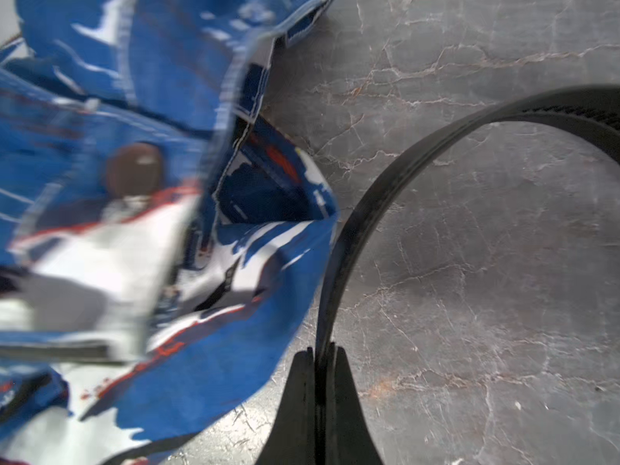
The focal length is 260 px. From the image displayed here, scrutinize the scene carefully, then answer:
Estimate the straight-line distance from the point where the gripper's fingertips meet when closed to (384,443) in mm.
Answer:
108

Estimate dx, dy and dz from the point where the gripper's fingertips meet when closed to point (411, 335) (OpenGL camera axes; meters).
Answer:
(0.063, -0.012, -0.071)

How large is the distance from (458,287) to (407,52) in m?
0.160

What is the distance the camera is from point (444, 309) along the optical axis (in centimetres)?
16.6

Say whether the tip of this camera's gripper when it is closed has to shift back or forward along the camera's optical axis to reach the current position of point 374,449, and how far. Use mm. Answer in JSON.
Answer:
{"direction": "back", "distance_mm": 34}

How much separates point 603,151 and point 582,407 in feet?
0.480

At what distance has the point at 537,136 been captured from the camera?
0.555 ft

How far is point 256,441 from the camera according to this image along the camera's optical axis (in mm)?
174

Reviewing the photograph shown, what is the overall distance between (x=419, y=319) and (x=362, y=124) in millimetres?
131

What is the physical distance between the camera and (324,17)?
20.2 cm

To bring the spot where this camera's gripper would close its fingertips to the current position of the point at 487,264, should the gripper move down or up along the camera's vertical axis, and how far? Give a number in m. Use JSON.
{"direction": "up", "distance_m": 0.030}

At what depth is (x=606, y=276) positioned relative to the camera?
154 millimetres

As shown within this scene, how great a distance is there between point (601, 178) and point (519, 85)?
7.6cm

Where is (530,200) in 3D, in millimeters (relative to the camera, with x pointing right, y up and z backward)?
(143, 20, -165)

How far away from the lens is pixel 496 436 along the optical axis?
15.4 cm

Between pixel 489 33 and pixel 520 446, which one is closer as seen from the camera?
pixel 520 446

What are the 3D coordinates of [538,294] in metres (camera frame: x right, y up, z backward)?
(0.142, -0.036, -0.159)

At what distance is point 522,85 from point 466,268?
124 millimetres

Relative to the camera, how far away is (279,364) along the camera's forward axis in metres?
0.177

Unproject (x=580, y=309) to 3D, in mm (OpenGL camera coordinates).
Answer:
(164, -43, -155)

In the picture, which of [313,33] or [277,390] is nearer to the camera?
[277,390]

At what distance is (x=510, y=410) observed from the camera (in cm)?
15.4

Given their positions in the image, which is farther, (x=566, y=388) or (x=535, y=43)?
(x=535, y=43)

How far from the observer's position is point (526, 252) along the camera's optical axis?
0.533ft

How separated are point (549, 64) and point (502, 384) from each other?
7.84 inches
